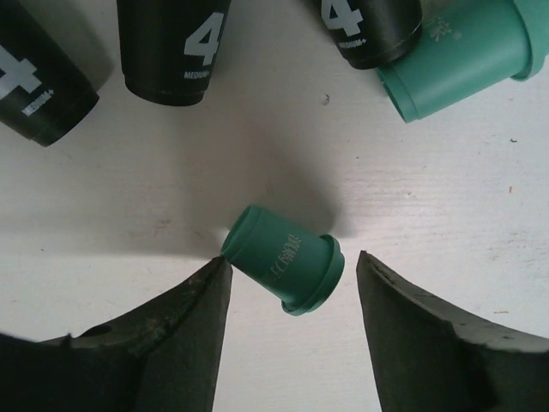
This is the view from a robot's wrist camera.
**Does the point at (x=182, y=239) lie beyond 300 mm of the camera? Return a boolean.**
False

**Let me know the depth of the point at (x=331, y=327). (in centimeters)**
19.0

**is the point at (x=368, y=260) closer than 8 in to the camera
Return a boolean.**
True

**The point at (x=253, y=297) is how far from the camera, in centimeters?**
17.1

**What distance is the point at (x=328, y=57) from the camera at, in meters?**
0.117

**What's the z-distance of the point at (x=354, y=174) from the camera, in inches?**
5.6

